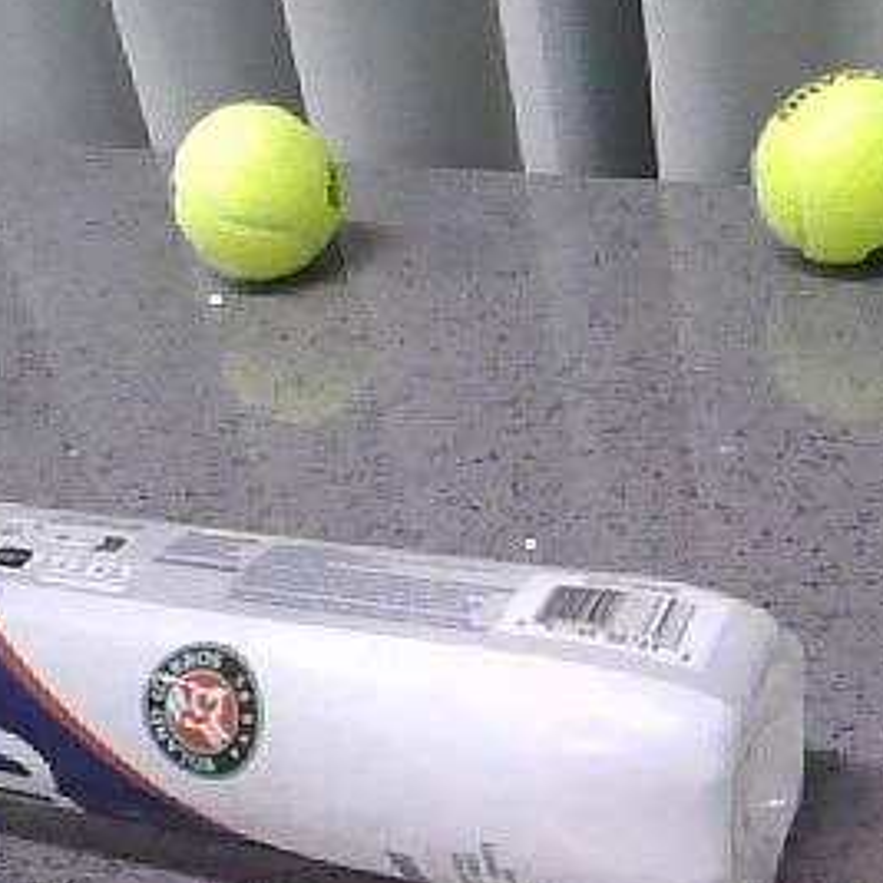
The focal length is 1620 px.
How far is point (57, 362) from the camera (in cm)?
62.8
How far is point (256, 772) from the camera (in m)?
0.34
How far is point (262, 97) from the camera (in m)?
0.81
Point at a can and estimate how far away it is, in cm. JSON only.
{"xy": [570, 742], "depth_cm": 31.2}
